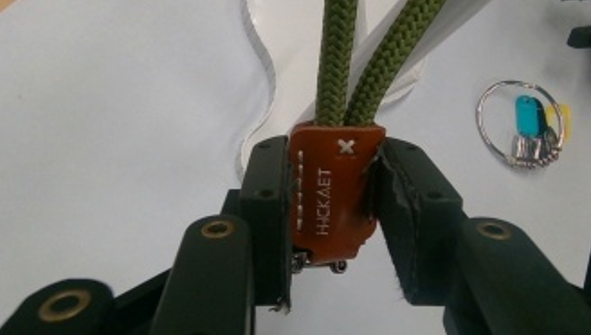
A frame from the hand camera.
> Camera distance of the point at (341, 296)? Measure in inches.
10.9
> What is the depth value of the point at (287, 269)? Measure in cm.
8.6
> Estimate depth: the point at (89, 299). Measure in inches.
2.4
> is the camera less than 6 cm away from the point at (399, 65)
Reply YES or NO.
NO
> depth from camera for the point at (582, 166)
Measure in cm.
40.4
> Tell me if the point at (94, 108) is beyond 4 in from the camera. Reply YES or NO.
YES
